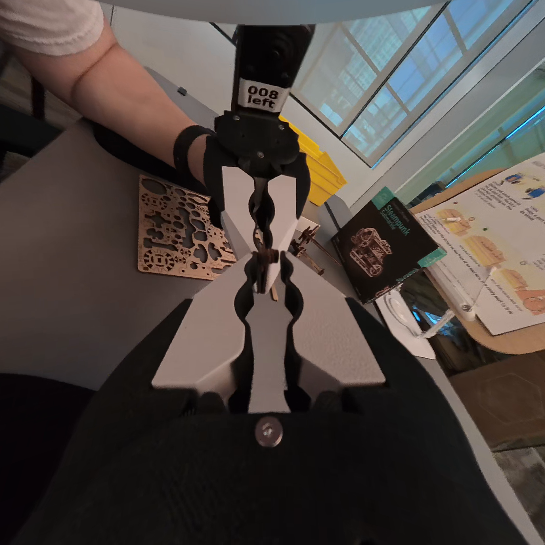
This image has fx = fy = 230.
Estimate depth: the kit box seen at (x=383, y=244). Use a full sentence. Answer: The range from the camera to the kit box seen at (x=383, y=244) is 46.1 cm.
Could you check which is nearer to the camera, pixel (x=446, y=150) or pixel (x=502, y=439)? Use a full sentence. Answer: Measured from the camera, the closer of pixel (x=446, y=150) and pixel (x=502, y=439) is pixel (x=502, y=439).
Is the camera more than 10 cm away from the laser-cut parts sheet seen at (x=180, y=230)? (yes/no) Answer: yes
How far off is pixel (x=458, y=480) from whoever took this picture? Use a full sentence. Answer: From the lens, pixel (x=458, y=480) is about 4.6 cm away.
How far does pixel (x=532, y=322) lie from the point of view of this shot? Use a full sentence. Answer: From the lens, pixel (x=532, y=322) is about 33.4 cm away.
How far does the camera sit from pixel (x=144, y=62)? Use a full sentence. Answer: The depth of pixel (x=144, y=62) is 208.8 cm.
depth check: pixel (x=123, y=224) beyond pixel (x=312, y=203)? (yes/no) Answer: no
